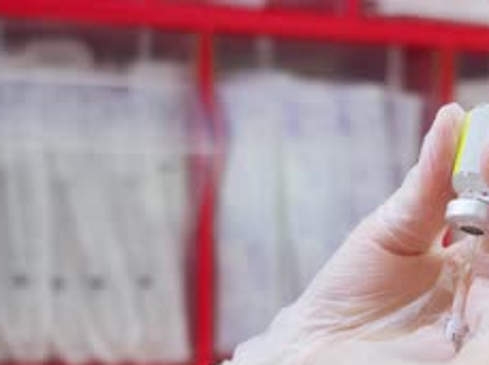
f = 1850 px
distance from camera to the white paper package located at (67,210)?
97.5 centimeters

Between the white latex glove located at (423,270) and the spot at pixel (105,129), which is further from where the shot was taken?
the spot at pixel (105,129)

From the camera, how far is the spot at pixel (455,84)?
104.6 centimeters

